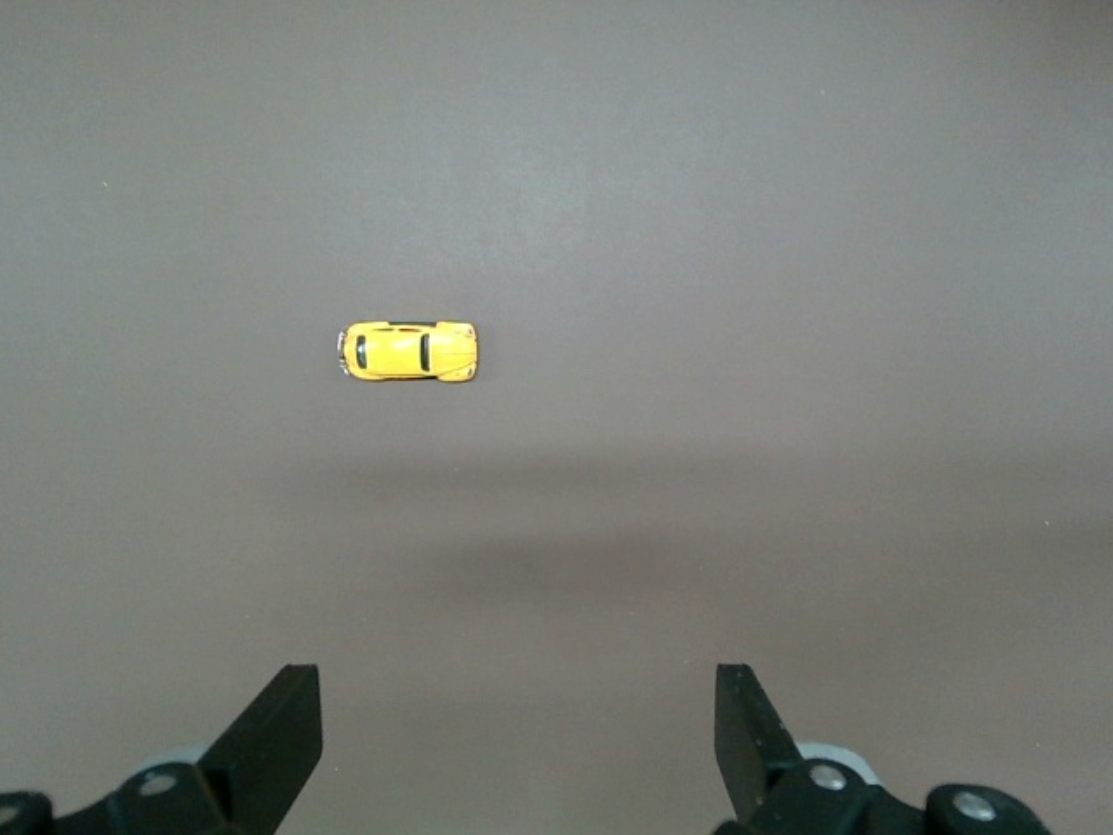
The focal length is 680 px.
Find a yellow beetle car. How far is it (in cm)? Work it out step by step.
Pixel: (376, 352)
Opposite edges: (338, 352), (477, 352)
Size in the image = 477 - 338 = 139 px
Real size ≈ 11.1 cm
Distance from the camera = focal length · real size / size in the image = 680 · 11.1 / 139 = 54.3 cm
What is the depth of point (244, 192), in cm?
52.8
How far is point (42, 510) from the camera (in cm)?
56.7
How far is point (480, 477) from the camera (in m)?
0.574
